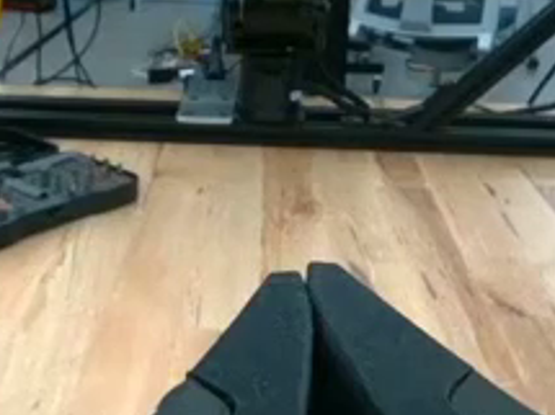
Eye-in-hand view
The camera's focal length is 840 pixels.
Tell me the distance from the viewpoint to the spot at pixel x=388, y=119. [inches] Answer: 31.5 inches
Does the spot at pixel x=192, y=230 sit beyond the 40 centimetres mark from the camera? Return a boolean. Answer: true
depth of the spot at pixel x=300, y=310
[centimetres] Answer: 8.9 centimetres
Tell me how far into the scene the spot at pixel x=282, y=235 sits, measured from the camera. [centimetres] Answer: 60.5 centimetres
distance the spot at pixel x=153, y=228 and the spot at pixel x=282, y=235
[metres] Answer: 0.094 metres
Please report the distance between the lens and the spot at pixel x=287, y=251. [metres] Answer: 0.583 metres
